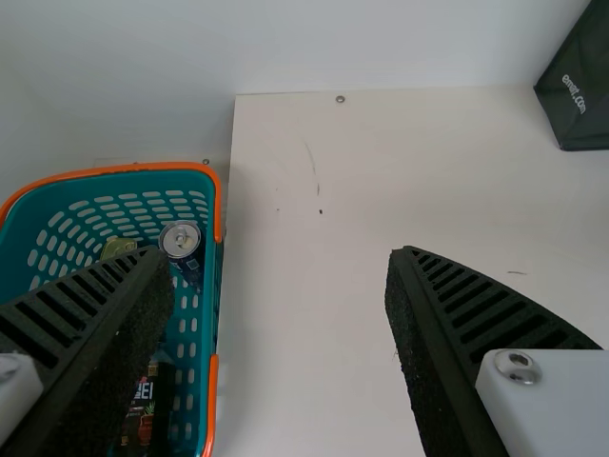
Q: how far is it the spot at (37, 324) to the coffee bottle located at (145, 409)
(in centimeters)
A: 45 cm
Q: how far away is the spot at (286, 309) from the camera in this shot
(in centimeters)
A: 44 cm
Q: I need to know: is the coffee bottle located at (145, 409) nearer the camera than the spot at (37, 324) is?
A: no
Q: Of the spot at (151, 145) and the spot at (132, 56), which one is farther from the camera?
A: the spot at (151, 145)
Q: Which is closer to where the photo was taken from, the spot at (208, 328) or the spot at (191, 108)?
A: the spot at (208, 328)
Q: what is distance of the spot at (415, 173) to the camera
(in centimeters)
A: 52 cm
